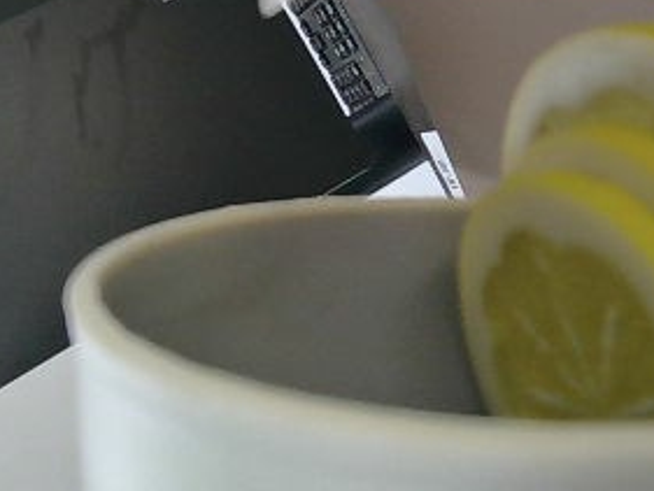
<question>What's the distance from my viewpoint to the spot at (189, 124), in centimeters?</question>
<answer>74.7</answer>
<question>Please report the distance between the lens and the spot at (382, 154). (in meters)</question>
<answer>0.926</answer>
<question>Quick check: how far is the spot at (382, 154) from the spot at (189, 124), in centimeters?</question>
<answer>22.9</answer>
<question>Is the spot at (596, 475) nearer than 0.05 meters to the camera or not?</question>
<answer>No.</answer>
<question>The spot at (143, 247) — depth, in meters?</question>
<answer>0.131</answer>
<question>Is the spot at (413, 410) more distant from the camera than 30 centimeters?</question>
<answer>No.</answer>
